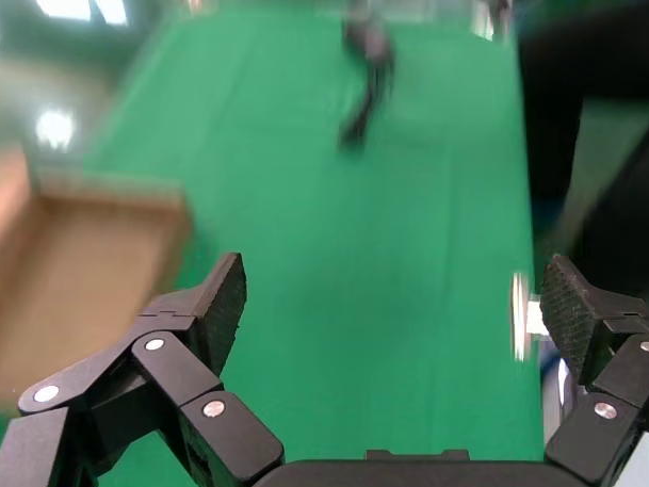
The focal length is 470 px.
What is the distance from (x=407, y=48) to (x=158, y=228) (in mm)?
443

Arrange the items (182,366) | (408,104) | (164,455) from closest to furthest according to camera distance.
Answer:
(182,366), (164,455), (408,104)

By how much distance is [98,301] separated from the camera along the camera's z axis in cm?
49.2

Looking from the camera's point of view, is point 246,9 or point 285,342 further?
point 246,9

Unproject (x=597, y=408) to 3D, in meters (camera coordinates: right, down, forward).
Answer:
(0.050, 0.030, 0.080)

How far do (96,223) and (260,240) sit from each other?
18.3 centimetres

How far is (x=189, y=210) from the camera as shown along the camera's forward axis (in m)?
0.54

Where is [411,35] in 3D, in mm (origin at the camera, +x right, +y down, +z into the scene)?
(135, -320, 703)

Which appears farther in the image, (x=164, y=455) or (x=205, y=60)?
(x=205, y=60)

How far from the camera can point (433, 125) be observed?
2.006 ft

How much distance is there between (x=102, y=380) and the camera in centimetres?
10.2

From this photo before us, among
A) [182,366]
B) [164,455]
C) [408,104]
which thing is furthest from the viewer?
[408,104]

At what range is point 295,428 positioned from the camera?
43.0 centimetres

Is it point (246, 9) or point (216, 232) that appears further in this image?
point (246, 9)

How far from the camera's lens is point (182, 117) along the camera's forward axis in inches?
25.11

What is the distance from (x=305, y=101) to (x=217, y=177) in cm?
16.4

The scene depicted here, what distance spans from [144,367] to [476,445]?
0.39 meters

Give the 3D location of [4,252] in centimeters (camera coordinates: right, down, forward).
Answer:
(-33.1, 0.9, 51.0)

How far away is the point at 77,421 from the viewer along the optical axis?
0.308 feet

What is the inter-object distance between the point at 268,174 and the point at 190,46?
278 millimetres

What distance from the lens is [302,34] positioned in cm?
71.3

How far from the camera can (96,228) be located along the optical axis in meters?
0.54

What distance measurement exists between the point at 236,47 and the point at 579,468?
735mm
